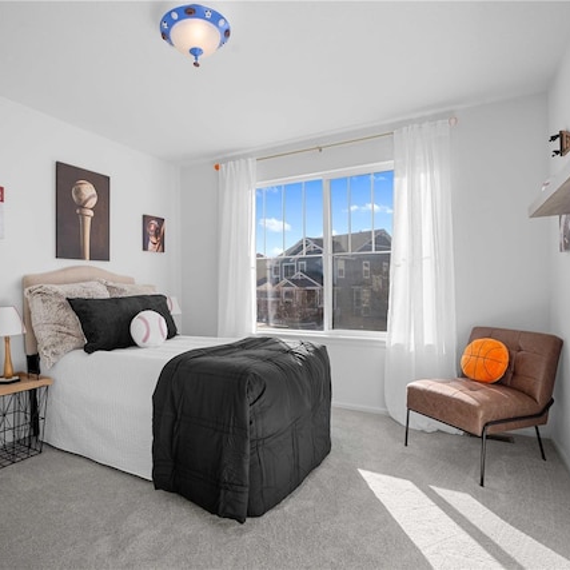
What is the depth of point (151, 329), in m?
2.96
